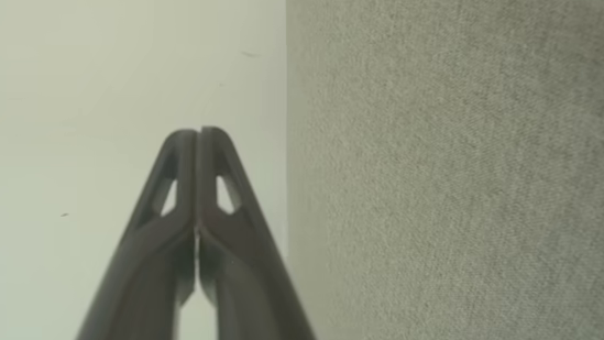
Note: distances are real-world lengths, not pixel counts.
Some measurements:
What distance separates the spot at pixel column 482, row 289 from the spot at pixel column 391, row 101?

7.0 cm

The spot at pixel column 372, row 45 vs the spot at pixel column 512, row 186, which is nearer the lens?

The spot at pixel column 512, row 186

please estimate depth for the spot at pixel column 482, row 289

16.8 cm

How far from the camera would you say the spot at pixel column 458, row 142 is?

16.9 cm

